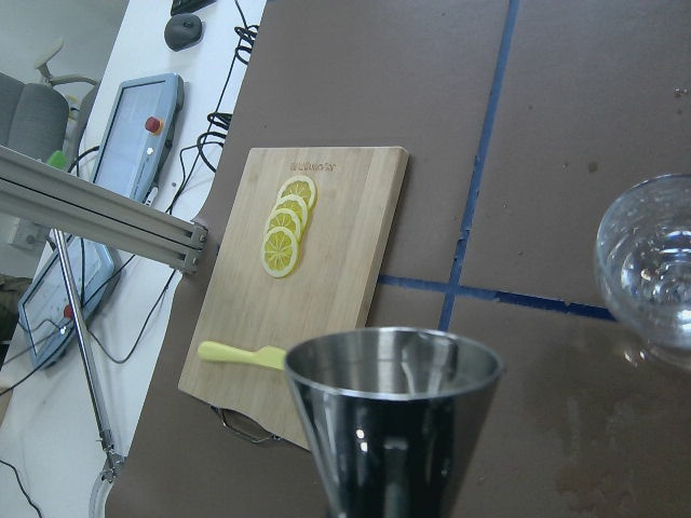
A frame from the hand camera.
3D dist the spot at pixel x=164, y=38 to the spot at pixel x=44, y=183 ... 0.715 m.
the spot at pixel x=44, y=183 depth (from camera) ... 0.522 m.
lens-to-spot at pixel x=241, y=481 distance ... 0.556 m.
